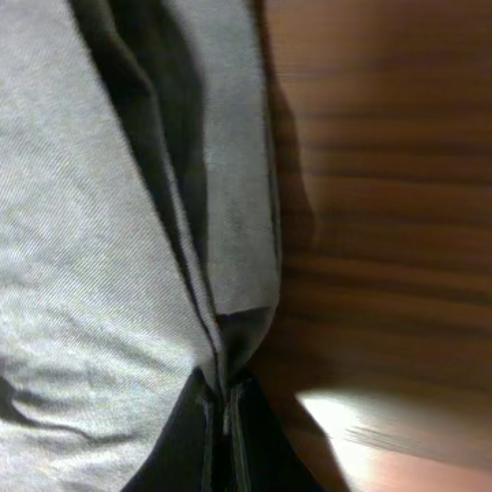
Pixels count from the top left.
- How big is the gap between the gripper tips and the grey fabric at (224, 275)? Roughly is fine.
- 1 inch
